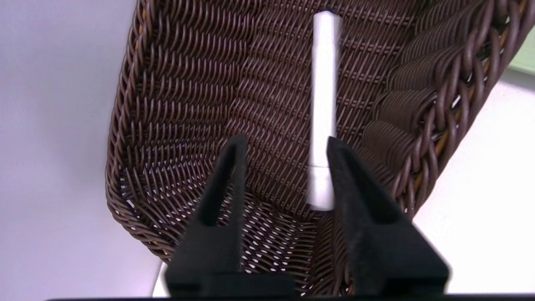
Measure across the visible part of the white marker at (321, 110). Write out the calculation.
Actual size ≈ 2.0 cm
Edges: (310, 110), (335, 111)
Apparent size = √((335 − 310)² + (111 − 110)²) = 25 px
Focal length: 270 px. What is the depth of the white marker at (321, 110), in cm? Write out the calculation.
Distance = focal length × actual size ÷ apparent size = 270 × 2.0 ÷ 25 = 21.6 cm
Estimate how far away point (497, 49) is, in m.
0.102
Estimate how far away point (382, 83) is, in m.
0.203
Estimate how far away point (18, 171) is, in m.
0.179
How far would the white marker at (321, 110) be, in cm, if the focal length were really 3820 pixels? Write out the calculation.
Distance = focal length × actual size ÷ apparent size = 3820 × 2.0 ÷ 25 = 305.6 cm
